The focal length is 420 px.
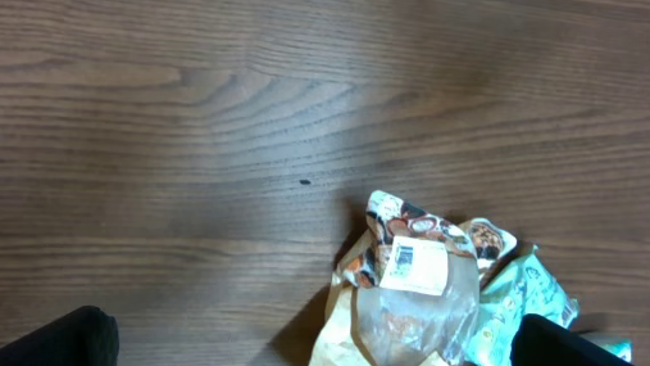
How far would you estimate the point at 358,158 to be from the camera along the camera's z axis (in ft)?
1.091

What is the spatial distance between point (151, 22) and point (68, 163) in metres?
0.114

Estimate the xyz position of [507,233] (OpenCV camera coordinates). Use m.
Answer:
(0.145, 0.040, 0.335)

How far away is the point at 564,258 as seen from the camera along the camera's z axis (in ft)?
1.271

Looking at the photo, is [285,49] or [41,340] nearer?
[41,340]

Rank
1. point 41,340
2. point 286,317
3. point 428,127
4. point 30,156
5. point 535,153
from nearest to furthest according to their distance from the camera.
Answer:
point 41,340, point 30,156, point 286,317, point 428,127, point 535,153

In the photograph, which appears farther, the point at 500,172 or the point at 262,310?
the point at 500,172

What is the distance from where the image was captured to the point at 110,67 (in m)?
0.284

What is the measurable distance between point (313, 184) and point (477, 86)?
16.4 centimetres

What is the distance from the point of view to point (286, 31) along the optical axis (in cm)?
31.4

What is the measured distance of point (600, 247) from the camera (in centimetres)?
39.7

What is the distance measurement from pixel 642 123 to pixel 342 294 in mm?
335

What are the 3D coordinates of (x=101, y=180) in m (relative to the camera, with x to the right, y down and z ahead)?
(-0.157, -0.002, 0.286)

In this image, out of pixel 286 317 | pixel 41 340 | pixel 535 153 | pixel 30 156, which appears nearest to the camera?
pixel 41 340

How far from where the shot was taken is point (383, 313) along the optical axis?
12.09 inches

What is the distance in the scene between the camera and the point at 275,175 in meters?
0.316

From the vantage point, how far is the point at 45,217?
278 millimetres

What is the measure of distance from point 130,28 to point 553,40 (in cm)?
35.0

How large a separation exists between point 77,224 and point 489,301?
327 millimetres

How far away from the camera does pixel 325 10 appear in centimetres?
32.0

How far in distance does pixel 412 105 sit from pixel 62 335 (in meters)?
0.305

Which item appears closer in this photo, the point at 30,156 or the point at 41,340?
the point at 41,340

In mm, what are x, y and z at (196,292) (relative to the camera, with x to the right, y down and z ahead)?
(-95, 81, 306)
